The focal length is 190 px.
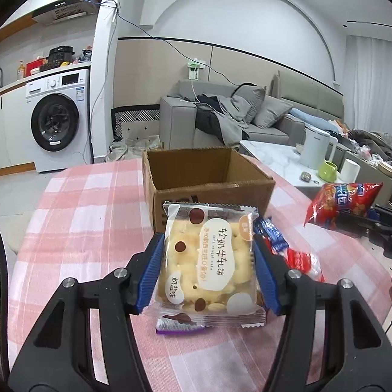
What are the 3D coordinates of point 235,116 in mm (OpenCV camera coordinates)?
(498, -1036, 2222)

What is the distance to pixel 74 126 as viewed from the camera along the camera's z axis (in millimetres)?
1648

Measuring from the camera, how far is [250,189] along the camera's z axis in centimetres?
32.2

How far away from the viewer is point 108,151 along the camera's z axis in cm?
210.8

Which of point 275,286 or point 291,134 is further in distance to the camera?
point 291,134

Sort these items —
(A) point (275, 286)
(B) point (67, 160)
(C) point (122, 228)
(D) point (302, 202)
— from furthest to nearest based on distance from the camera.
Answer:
(B) point (67, 160), (D) point (302, 202), (C) point (122, 228), (A) point (275, 286)

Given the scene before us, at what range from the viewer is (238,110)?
7.422 feet

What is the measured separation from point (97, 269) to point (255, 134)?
2.261 meters

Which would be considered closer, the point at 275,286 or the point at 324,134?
the point at 275,286

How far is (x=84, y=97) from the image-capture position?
1.550 meters

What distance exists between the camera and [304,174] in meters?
1.078

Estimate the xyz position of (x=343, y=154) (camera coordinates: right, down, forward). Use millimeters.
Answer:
(1452, -400, 1390)

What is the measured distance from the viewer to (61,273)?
25.5cm

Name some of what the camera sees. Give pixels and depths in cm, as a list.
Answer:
- worktop [92, 210]: 40.3 cm

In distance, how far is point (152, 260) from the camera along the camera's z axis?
3.70 inches

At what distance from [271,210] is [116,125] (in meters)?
2.608

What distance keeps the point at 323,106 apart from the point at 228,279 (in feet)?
14.816

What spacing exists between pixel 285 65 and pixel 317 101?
1.155m
